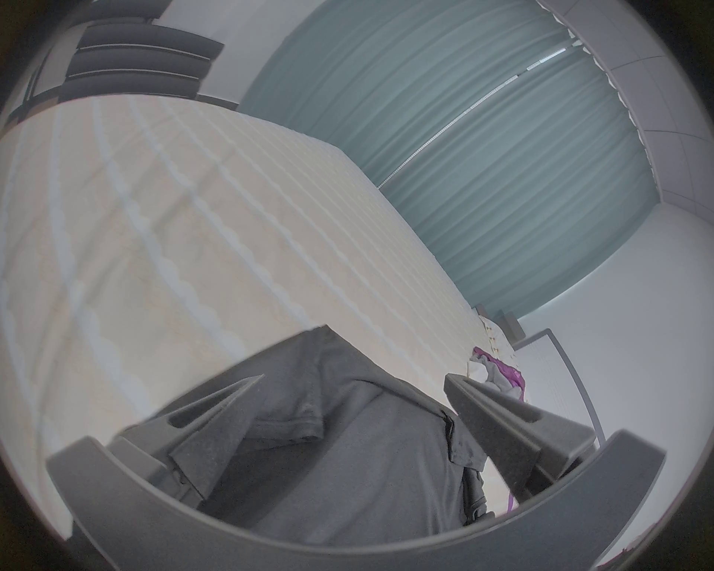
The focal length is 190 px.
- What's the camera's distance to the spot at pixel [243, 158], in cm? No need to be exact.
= 28
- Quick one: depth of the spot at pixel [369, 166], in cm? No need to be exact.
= 130
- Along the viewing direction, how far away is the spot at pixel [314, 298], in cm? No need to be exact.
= 23
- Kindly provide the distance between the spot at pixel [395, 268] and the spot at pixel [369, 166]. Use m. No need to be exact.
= 1.17
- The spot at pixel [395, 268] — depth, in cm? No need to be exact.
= 49
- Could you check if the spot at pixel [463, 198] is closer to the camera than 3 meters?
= yes
